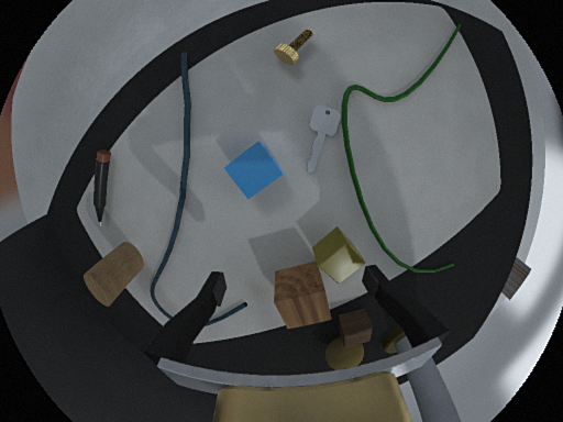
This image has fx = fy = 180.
* **forward distance from the gripper tips along the tool axis to the bolt:** 0.8 inches
* **gripper move toward the key:** right 0.8 inches; up 4.2 inches; forward 1.5 inches
* **shift to point the jaws at the cube located at <338, 255>:** right 1.3 inches; up 0.5 inches
* **finger alignment to the block located at <300, 296>:** right 0.2 inches; down 0.7 inches
